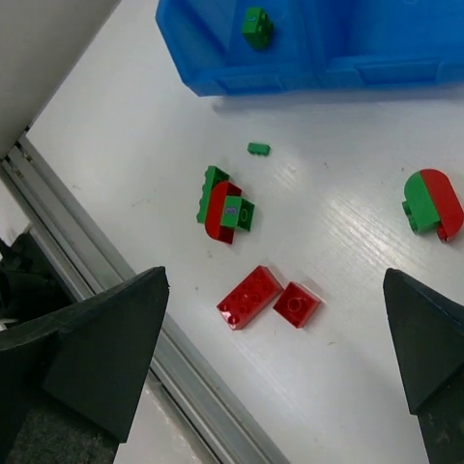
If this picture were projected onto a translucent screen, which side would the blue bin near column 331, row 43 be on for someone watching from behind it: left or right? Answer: Left
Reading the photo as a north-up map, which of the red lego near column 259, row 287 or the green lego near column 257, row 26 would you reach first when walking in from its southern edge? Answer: The red lego
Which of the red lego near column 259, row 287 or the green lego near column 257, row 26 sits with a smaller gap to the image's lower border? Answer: The red lego
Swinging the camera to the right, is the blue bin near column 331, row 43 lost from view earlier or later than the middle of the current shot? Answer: Later
